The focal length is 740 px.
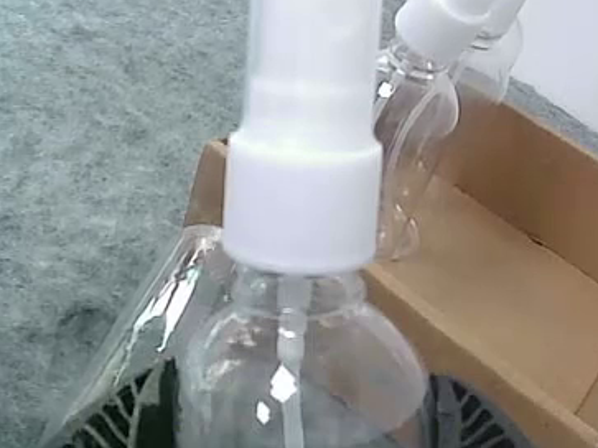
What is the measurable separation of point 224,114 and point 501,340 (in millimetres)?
183

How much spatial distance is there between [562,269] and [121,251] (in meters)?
0.22

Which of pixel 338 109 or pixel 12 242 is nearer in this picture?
pixel 338 109

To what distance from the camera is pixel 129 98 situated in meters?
0.39

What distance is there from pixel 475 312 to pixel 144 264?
15.7cm

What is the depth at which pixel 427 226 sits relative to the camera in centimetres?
38.9

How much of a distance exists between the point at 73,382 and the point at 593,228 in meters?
0.26

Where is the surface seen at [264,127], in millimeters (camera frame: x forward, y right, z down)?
(106, -5, -14)

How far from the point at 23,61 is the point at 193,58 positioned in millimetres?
93

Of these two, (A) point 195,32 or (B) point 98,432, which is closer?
(B) point 98,432

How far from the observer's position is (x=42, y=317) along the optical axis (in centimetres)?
26.9

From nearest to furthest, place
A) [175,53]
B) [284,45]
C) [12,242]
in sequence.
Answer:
[284,45], [12,242], [175,53]

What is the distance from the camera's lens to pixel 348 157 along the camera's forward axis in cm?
10.5

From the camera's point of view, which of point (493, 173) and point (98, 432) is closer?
point (98, 432)

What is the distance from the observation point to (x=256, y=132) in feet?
0.35

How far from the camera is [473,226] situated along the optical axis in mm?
392

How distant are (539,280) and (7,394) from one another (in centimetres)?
25.5

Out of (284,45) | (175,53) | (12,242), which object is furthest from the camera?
(175,53)

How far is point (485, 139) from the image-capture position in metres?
0.39

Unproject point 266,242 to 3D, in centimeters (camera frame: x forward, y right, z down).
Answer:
(10.8, -0.5, 0.3)

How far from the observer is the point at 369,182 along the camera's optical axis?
110 millimetres

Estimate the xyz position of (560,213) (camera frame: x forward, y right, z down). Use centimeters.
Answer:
(37.5, 13.1, -0.5)

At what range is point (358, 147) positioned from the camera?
0.11 m
